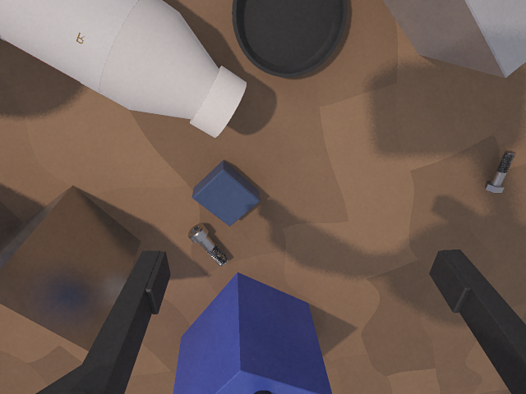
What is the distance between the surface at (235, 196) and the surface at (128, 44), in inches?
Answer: 3.8 inches.
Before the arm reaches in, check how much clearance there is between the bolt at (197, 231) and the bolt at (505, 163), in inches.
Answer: 7.2 inches.
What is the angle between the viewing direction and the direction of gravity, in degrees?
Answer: 32°.
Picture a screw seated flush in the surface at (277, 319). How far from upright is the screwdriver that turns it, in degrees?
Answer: 90°.
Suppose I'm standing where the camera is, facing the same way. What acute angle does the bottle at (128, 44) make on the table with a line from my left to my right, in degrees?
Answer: 34°.
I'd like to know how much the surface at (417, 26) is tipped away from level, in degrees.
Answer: 90°.
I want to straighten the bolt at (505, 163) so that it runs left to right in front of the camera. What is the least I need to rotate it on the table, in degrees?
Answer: 88°.
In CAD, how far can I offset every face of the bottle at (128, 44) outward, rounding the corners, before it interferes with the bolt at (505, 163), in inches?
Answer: 6.7 inches.
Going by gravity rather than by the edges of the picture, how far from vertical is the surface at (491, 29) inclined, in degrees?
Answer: 90°.
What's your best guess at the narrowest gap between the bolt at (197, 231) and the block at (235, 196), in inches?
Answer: 0.6 inches.
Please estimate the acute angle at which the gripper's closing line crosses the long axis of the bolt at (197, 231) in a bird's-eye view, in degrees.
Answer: 60°.
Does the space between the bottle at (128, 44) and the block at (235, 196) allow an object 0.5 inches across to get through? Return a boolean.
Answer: True
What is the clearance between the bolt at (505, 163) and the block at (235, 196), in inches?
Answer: 6.0 inches.
